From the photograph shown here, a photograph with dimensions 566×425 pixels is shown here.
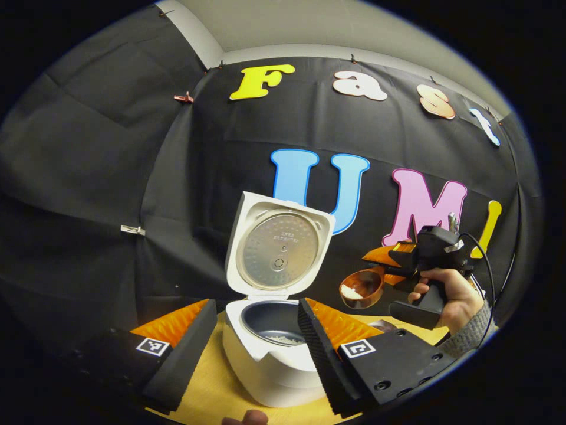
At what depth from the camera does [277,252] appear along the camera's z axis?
0.424m

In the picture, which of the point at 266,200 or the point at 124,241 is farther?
the point at 124,241

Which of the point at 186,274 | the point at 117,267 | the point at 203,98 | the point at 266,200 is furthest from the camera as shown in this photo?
the point at 203,98

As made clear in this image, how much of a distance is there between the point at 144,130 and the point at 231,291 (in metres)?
0.833

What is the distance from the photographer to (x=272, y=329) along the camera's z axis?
400 millimetres

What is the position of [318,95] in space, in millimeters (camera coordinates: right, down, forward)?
(167, -551, 641)

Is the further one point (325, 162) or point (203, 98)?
point (203, 98)

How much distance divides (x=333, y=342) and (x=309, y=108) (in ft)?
2.596

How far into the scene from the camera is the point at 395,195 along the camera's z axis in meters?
0.556

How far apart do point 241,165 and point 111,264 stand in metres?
0.633

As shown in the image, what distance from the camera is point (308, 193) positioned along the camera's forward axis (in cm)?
61.8

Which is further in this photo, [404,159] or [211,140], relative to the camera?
[211,140]

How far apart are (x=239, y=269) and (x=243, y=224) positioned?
11.6 centimetres

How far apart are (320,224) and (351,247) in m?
0.205

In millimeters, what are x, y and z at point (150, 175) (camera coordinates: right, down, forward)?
(-517, -172, 598)

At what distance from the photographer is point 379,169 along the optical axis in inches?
22.43

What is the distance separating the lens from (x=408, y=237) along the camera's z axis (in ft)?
1.781

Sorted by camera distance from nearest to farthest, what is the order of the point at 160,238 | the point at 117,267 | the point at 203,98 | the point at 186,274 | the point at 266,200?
1. the point at 266,200
2. the point at 117,267
3. the point at 160,238
4. the point at 186,274
5. the point at 203,98

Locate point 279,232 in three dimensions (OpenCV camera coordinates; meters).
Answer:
(-0.008, 0.050, 0.414)

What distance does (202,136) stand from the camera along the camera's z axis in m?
0.713

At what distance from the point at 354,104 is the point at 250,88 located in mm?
484

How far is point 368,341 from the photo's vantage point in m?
0.065

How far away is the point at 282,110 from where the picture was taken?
0.663 meters
